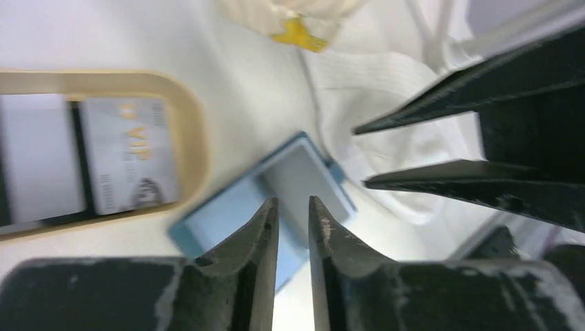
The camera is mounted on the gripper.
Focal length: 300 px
Prompt: What is the longest measurement of the pale VIP card at x=127, y=134? Report lengths in cm. Format: JSON
Response: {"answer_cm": 8.6}

Prompt: Work out how far the tan tray is from the camera's viewpoint. Report lengths in cm. Format: JSON
Response: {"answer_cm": 20.4}

Prompt: Let me check the distance from the tan tray at x=78, y=84 to the pale VIP card at x=127, y=134. Report lengths in cm. Format: JSON
Response: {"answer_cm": 4.5}

Prompt: Say the depth of the pale VIP card at x=127, y=134. Report lengths in cm. Format: JSON
Response: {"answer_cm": 22.6}

